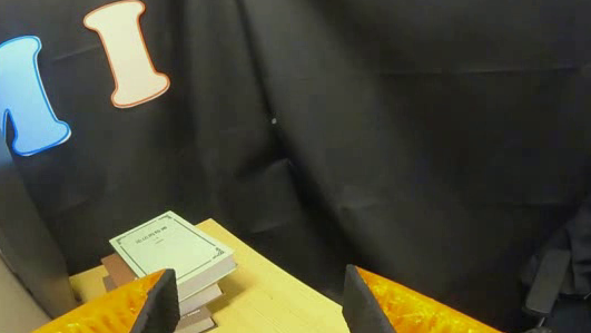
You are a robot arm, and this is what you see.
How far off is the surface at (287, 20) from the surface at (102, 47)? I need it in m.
0.472 m
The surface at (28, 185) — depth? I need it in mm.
658 mm
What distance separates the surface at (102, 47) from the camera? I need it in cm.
73.7 cm
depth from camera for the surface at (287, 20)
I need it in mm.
793 mm
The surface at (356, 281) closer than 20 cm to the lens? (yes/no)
yes
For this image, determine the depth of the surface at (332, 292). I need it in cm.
100.1 cm
